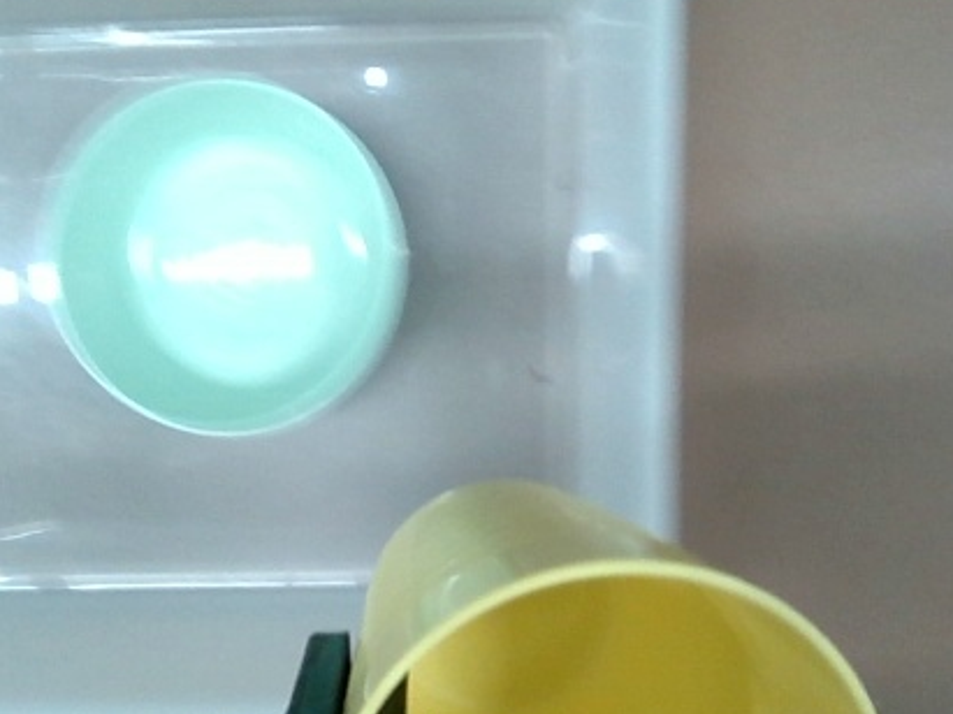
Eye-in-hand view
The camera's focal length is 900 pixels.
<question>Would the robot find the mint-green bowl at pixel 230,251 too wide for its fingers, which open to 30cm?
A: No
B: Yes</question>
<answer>A</answer>
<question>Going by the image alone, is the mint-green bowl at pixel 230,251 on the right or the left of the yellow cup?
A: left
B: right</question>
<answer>A</answer>
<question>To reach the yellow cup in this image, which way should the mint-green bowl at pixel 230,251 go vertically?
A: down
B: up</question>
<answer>A</answer>
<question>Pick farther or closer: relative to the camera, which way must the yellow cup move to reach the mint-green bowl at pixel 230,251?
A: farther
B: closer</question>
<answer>A</answer>
